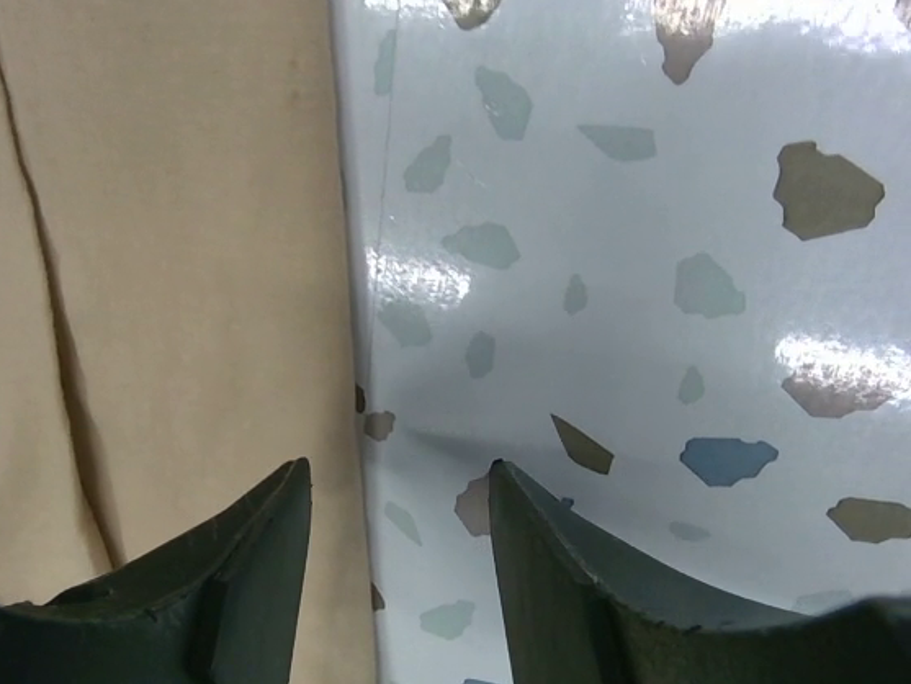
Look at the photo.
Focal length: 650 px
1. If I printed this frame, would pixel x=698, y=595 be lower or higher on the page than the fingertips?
Lower
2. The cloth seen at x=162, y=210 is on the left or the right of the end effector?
left
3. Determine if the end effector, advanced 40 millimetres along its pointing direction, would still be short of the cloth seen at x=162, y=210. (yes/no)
Yes
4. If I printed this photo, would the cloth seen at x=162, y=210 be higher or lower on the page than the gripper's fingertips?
Higher
